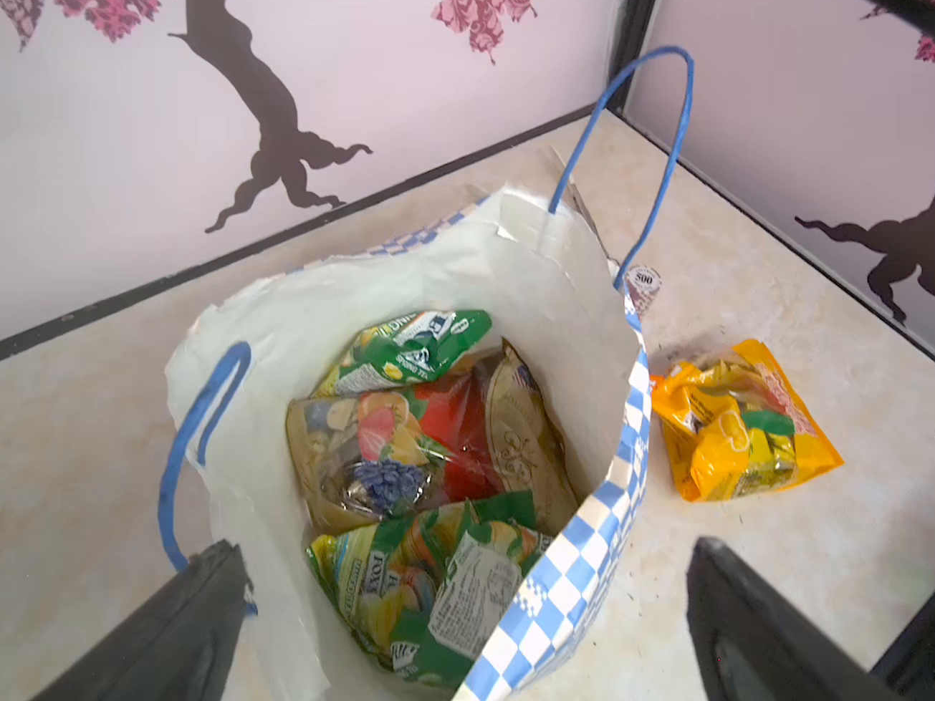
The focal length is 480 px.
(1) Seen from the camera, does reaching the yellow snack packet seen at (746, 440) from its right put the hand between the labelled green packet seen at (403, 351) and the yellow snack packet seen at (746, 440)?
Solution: No.
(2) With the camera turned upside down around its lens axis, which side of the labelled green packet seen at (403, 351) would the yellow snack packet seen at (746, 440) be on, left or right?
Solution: Left.
